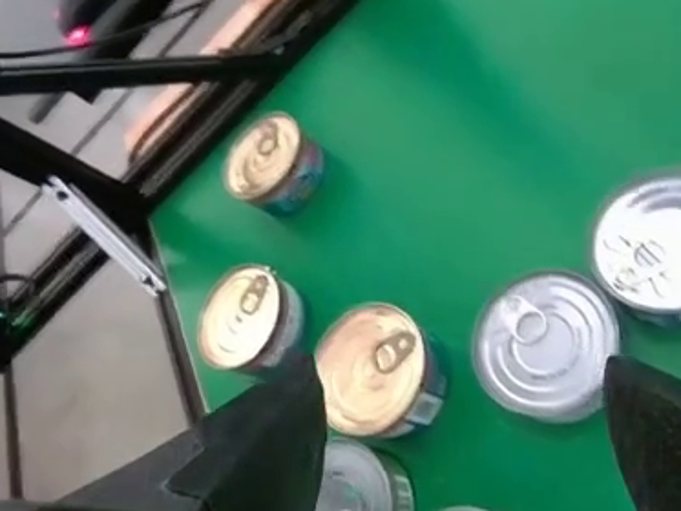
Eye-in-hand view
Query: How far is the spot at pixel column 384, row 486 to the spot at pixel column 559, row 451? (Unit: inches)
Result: Close to 4.1 inches.
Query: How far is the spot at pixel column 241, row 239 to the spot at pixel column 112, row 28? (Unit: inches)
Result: Close to 16.6 inches.
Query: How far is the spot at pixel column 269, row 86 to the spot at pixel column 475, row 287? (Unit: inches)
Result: Close to 14.1 inches.
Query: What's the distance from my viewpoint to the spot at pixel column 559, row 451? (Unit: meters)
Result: Estimated at 0.324 meters.
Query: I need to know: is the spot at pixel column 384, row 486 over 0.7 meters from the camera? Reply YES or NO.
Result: NO
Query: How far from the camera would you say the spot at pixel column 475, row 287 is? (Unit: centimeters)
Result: About 40.3 centimeters.
